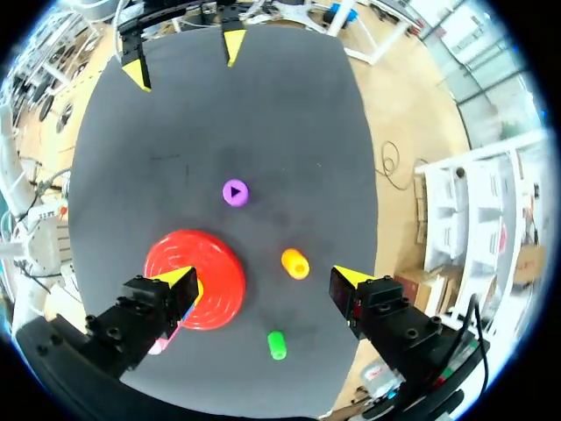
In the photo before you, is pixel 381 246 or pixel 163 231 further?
pixel 381 246

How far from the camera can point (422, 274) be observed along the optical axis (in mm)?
941

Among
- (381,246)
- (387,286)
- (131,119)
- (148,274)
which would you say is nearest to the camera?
(387,286)

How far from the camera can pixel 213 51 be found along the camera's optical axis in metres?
0.281

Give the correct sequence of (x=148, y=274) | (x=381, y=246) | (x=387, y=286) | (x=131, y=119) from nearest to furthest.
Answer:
1. (x=387, y=286)
2. (x=148, y=274)
3. (x=131, y=119)
4. (x=381, y=246)

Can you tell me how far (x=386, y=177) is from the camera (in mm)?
1127

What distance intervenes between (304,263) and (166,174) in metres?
0.255

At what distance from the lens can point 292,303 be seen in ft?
0.928

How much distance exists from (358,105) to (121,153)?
474 millimetres

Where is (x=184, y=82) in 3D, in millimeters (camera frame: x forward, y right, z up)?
(275, -167, 241)

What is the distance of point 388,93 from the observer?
3.824 feet

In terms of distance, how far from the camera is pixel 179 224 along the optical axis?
0.270m

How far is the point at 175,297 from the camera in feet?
0.246

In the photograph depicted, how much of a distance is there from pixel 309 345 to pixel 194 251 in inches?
11.17

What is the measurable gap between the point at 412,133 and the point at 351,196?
1527 mm

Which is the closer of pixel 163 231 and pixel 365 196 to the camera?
pixel 163 231

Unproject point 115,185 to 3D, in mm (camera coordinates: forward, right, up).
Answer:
(258, -292, 37)

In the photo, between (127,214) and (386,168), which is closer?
(127,214)

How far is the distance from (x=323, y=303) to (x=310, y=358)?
0.147m

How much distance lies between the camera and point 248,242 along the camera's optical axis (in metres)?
0.280

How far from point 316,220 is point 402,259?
1327mm

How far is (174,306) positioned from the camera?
72mm

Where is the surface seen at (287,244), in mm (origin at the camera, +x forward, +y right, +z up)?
(285, 28, -61)
